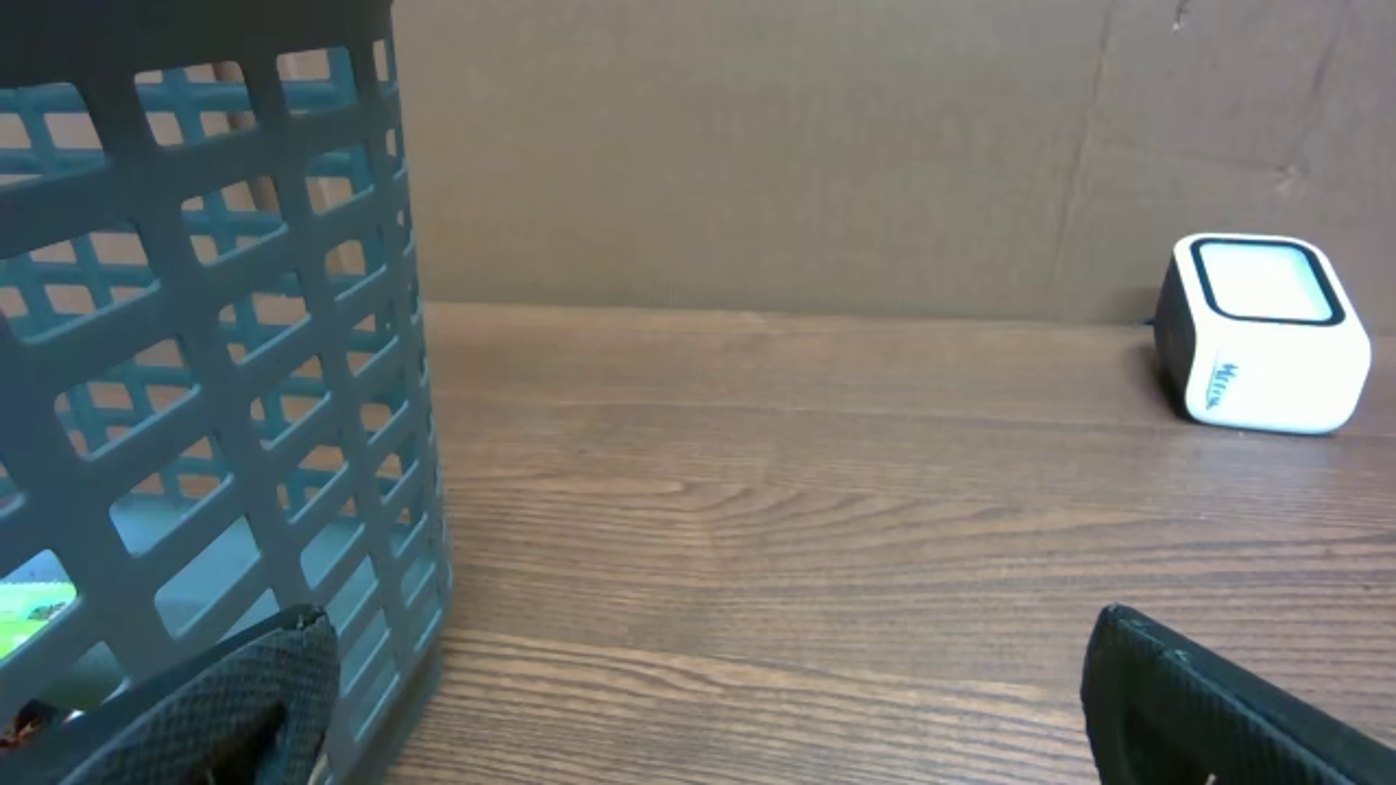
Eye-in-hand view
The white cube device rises 8.9 centimeters from the table.
